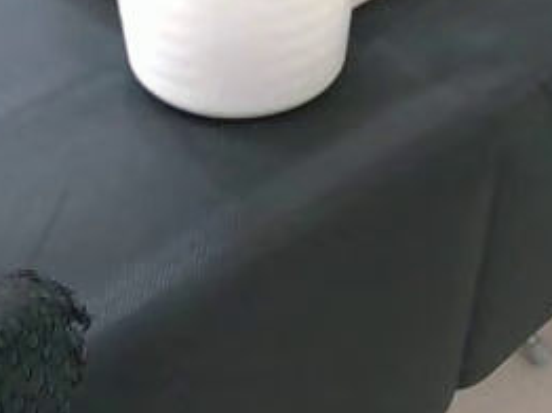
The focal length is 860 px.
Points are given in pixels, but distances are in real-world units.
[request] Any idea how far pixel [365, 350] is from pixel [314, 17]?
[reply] Just about 3.4 inches.
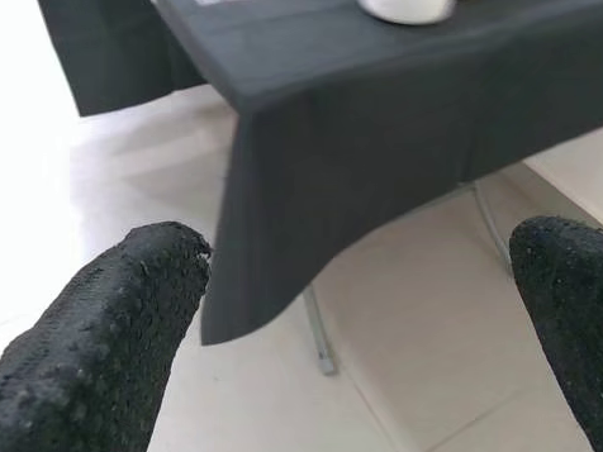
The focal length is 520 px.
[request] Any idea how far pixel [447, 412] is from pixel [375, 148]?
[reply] Just about 27.9 inches.
